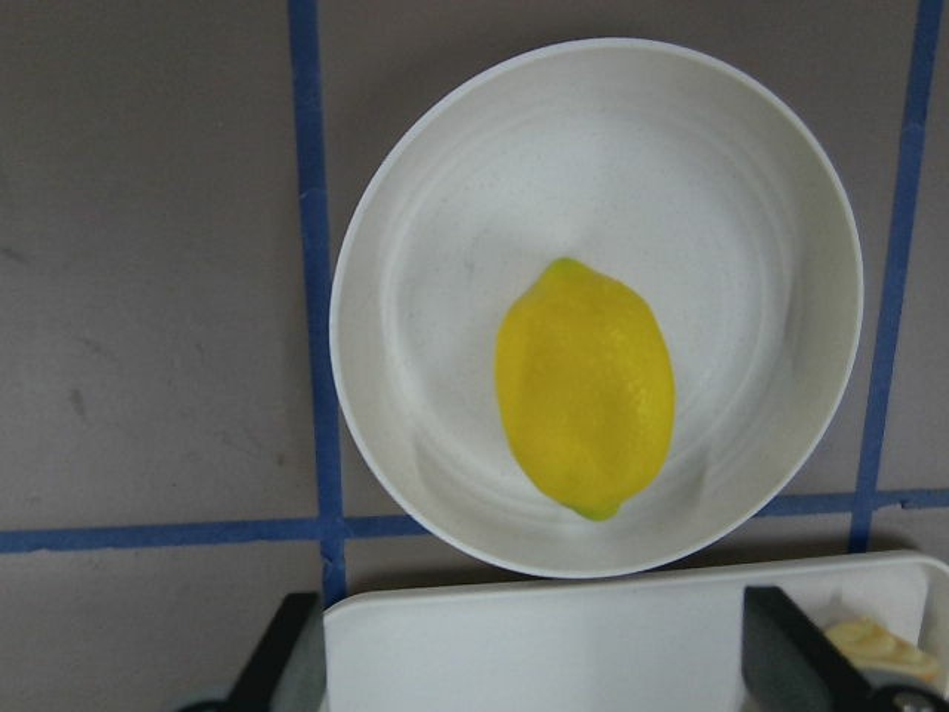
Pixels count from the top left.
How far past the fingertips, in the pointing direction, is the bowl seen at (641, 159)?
11.2 centimeters

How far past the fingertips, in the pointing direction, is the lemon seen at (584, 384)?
7.2 centimeters

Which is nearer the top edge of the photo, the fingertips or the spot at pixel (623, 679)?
The fingertips

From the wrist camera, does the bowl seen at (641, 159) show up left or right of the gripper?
Right

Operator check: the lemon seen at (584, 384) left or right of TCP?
Right

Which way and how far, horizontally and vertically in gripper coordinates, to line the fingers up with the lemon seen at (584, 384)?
Right 2.3 centimeters / up 4.0 centimeters

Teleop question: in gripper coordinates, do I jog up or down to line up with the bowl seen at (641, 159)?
Up

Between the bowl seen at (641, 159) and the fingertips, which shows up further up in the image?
The bowl seen at (641, 159)

